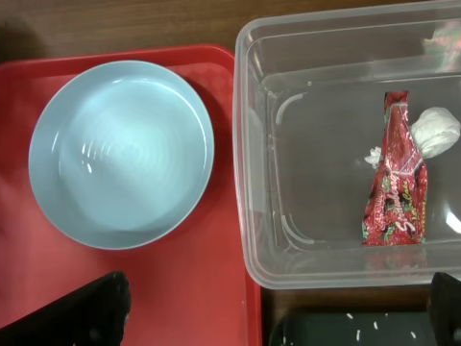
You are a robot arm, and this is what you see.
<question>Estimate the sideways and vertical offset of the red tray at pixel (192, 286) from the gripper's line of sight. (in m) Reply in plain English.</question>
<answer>0.082 metres to the left and 0.150 metres down in the tool frame.</answer>
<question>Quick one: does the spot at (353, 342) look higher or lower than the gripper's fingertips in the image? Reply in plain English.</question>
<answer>The spot at (353, 342) is lower in the image.</answer>
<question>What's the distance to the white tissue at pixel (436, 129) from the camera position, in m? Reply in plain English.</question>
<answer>Roughly 0.268 metres.</answer>
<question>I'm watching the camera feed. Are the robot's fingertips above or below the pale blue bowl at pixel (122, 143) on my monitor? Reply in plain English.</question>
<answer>The robot's fingertips appear below the pale blue bowl at pixel (122, 143) in the image.</answer>
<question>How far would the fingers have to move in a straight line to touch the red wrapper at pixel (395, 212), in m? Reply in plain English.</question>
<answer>It's 0.202 metres.</answer>
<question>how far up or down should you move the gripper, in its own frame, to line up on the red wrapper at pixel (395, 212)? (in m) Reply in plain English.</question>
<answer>The TCP, moving up or down in gripper coordinates to center on the red wrapper at pixel (395, 212), needs to go 0.073 metres down.</answer>
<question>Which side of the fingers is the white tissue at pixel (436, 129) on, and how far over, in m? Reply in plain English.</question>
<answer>0.135 metres to the right, more or less.</answer>
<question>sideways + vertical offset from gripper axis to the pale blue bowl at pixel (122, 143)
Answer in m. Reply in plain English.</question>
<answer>The in-plane displacement from the gripper axis to the pale blue bowl at pixel (122, 143) amounts to 0.161 metres to the left and 0.034 metres down.</answer>
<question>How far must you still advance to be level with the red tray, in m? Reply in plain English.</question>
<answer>0.150 metres forward.</answer>
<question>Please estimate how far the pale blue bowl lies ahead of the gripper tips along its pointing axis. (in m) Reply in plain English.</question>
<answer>I'd say 0.227 metres.</answer>
